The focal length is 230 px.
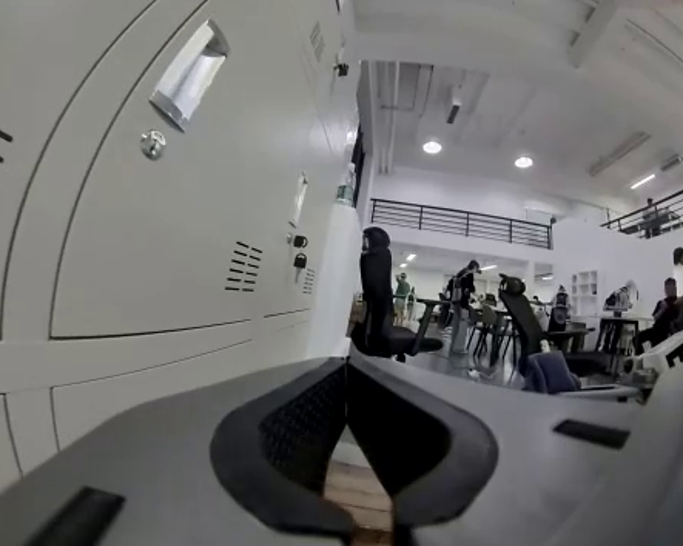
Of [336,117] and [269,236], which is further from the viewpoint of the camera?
[336,117]

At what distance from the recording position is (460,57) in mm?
1099

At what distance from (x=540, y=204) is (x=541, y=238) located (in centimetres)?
94.4

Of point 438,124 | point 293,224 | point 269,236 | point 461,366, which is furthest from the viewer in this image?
point 438,124

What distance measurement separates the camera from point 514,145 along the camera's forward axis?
13.908ft

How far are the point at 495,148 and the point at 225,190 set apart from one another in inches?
255.92

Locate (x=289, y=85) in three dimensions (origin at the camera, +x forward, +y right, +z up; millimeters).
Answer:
(285, -84, 286)

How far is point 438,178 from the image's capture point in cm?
562.0

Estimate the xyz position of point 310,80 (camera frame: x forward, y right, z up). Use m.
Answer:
(0.349, -0.061, 0.361)

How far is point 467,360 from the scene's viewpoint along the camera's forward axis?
3.139m

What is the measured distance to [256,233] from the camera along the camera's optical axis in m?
0.306

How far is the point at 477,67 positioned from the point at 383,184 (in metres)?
4.986

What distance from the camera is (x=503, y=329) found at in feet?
9.698

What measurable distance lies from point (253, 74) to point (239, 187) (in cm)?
13.9

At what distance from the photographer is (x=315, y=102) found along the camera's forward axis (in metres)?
0.394

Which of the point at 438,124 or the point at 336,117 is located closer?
the point at 336,117

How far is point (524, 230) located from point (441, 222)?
231.0 centimetres

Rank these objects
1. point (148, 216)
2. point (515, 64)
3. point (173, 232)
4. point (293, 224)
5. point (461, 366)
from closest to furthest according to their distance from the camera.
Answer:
point (148, 216), point (173, 232), point (293, 224), point (515, 64), point (461, 366)

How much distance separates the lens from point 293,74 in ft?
0.937

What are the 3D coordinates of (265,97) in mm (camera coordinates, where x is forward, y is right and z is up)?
(243, -101, 224)

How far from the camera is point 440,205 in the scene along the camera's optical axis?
5.638 m

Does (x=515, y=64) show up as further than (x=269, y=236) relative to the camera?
Yes

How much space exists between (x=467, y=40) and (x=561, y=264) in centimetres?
628.4
